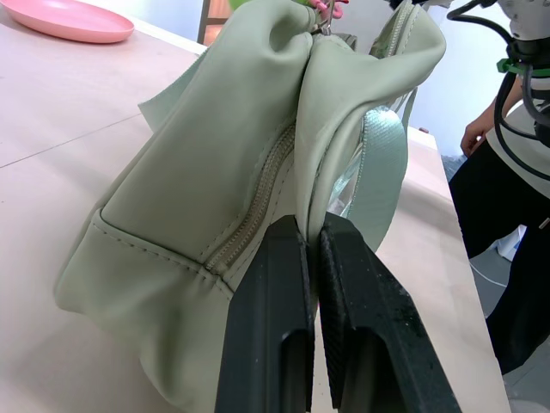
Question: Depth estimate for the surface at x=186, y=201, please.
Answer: 11.2 cm

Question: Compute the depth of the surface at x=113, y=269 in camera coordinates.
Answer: 11.6 cm

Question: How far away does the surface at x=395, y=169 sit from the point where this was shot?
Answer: 13.7 cm

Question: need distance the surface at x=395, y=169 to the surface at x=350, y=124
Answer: 5.4 cm

